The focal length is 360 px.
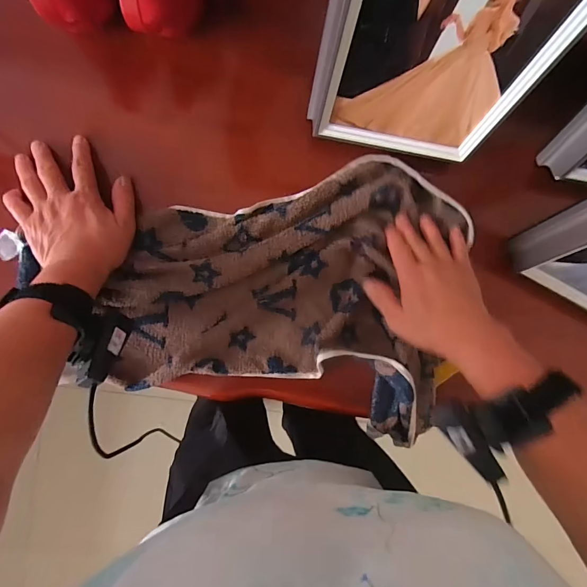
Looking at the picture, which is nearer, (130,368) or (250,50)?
(130,368)

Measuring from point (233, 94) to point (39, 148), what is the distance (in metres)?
0.254

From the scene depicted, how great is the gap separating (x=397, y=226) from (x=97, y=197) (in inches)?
12.01

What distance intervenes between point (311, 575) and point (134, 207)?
0.351 meters

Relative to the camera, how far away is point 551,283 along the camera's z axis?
15.04 inches

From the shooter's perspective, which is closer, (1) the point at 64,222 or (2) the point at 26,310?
(2) the point at 26,310

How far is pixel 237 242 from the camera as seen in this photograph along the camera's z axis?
0.381 meters

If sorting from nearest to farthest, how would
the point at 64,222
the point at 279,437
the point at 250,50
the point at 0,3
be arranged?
the point at 64,222 → the point at 0,3 → the point at 250,50 → the point at 279,437

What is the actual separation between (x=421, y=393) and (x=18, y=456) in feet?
1.187

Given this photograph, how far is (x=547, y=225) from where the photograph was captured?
0.353 m

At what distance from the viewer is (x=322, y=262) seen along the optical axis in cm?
38.4

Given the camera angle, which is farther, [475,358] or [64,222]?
[64,222]

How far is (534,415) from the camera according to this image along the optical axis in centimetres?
26.2

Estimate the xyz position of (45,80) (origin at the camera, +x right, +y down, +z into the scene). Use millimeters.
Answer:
(-287, -246, 417)

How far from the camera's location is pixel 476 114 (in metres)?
0.329

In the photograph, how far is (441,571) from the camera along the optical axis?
0.495 ft

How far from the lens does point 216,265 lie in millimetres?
370

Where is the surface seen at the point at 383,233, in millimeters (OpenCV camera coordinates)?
(96, -64, 385)

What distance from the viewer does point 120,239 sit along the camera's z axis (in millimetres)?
355

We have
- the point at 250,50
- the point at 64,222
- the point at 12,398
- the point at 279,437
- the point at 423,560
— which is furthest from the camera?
the point at 279,437

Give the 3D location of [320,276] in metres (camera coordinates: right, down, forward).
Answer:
(0.029, -0.018, 0.389)

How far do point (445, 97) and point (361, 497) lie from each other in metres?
0.326

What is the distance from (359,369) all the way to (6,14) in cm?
54.4
